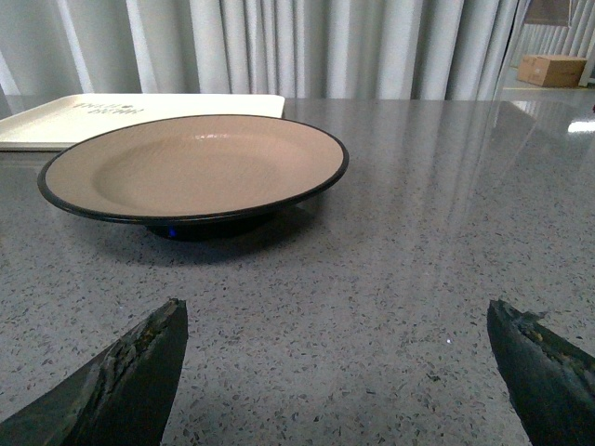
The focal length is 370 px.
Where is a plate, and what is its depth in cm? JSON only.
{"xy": [195, 164], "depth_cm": 34.2}
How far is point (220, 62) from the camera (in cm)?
67.6
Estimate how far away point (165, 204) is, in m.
0.28
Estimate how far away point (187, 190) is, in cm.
30.5
